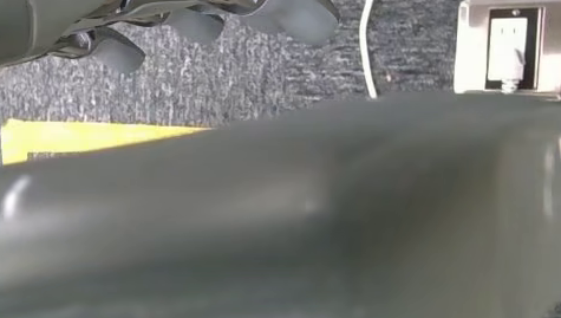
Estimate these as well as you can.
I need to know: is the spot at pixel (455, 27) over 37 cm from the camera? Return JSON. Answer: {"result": true}
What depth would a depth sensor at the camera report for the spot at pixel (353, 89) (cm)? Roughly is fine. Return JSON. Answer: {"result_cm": 62}
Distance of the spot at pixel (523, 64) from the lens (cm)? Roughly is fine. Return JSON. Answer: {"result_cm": 60}
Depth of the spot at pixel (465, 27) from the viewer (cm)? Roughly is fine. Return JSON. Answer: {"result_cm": 60}
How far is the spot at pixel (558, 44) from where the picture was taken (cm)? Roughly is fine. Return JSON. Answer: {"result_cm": 59}
